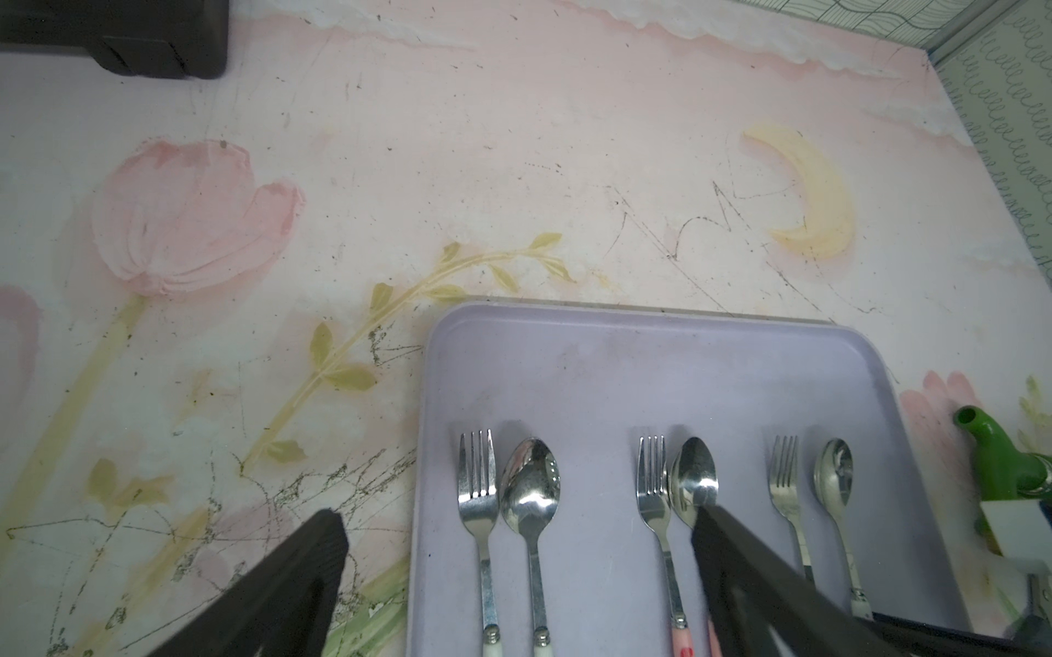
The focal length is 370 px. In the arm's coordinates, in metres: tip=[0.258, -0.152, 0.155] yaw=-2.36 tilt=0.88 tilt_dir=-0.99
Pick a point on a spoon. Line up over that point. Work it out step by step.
Spoon: pixel (531, 471)
Where the gripper would land: (468, 503)
Offset right in the picture ≈ 0.034 m
Offset up in the picture ≈ 0.017 m
Picture right, in the arm's axes = (cos(yaw), sin(yaw)) = (cos(-2.36), sin(-2.36)) = (-0.710, -0.704)
Picture up, in the arm's axes = (-sin(yaw), cos(yaw)) = (0.704, -0.710)
Move = offset right · picture right + offset up · picture up = 0.034 · (-0.710, -0.704) + 0.017 · (0.704, -0.710) = (-0.012, -0.036) m
New position = tip + move = (0.258, -0.152) + (-0.012, -0.036) = (0.246, -0.188) m
Length of the move = √((-0.012)² + (-0.036)²) = 0.038 m
Lined up to begin with (within 0.02 m)? 0.038 ≥ 0.02, so no
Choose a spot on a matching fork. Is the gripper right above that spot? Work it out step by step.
Matching fork: pixel (476, 468)
Where the gripper would land: (468, 503)
Offset right in the picture ≈ 0.004 m
Offset up in the picture ≈ 0.018 m
Picture right, in the arm's axes = (cos(yaw), sin(yaw)) = (cos(-2.36), sin(-2.36)) = (-0.710, -0.704)
Picture up, in the arm's axes = (-sin(yaw), cos(yaw)) = (0.704, -0.710)
Move = offset right · picture right + offset up · picture up = 0.004 · (-0.710, -0.704) + 0.018 · (0.704, -0.710) = (0.010, -0.016) m
New position = tip + move = (0.258, -0.152) + (0.010, -0.016) = (0.268, -0.168) m
Length of the move = √(0.010² + (-0.016)²) = 0.019 m
Lined up (within 0.02 m)? 0.019 < 0.02, so yes
